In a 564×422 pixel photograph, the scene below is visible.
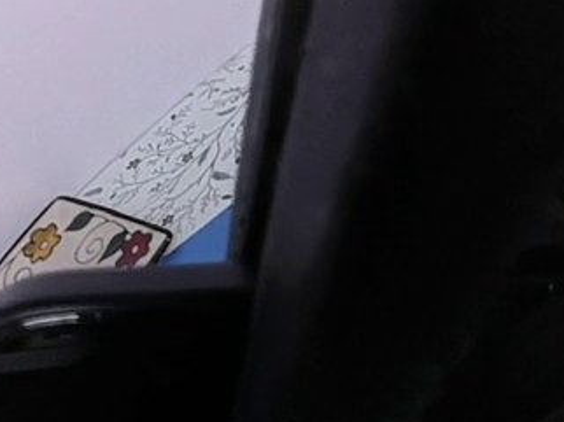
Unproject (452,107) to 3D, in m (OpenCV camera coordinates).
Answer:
(0.008, -0.005, 0.028)

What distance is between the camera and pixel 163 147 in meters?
0.67

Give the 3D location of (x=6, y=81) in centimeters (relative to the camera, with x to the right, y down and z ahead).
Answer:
(-29.1, -13.9, 57.8)

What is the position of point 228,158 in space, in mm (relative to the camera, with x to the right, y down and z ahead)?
(-55, -54, 608)

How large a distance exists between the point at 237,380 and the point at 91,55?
0.65 meters

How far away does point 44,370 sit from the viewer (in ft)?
0.15

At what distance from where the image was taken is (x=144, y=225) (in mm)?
558

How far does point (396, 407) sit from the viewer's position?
0.124 ft

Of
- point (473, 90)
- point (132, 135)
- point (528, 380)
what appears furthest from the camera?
point (132, 135)

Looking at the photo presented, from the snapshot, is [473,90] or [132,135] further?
[132,135]

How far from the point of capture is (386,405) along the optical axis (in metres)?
0.04

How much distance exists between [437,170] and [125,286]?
0.096ft

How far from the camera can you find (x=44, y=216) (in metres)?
0.65

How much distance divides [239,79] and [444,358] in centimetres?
69.6

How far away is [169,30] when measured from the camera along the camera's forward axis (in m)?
0.69

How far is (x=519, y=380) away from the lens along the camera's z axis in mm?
51

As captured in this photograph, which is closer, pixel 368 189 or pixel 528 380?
pixel 368 189

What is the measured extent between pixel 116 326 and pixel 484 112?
33mm

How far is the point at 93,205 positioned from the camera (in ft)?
2.00

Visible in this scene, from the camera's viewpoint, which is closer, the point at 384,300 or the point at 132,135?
the point at 384,300

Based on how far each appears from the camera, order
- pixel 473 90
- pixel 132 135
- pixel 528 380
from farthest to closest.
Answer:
pixel 132 135 > pixel 528 380 > pixel 473 90
